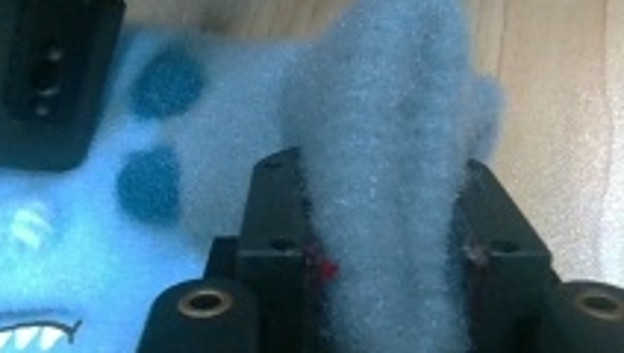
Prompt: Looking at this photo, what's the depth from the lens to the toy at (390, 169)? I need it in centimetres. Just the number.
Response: 8.5

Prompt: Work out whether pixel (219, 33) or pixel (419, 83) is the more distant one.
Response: pixel (219, 33)

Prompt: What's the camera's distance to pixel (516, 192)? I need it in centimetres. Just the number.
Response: 11.8

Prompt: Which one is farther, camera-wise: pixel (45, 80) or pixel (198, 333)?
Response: pixel (45, 80)

